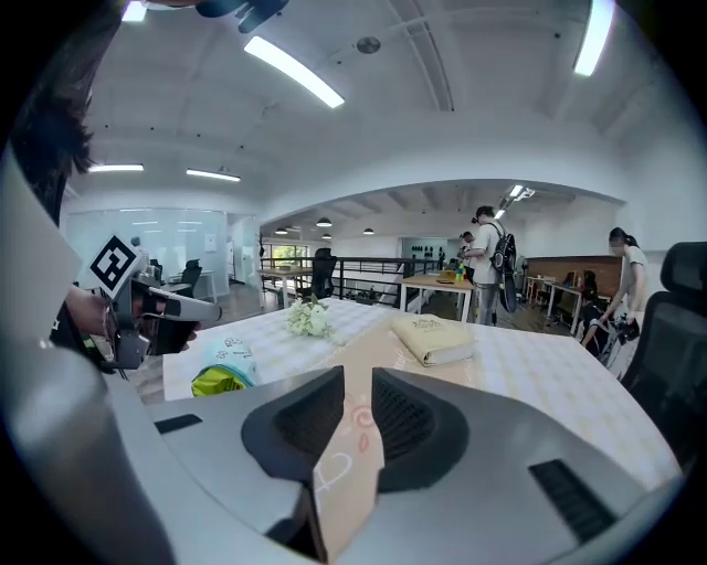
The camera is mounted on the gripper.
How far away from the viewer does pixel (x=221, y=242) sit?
It's 3.754 m away.
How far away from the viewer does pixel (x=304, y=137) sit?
It's 3.040 m away.
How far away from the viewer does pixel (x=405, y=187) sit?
It's 2.510 m away.
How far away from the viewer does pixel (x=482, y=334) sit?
It's 0.471 m away.
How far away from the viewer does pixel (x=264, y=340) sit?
It's 0.449 m away.
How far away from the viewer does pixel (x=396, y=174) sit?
It's 2.493 m away.
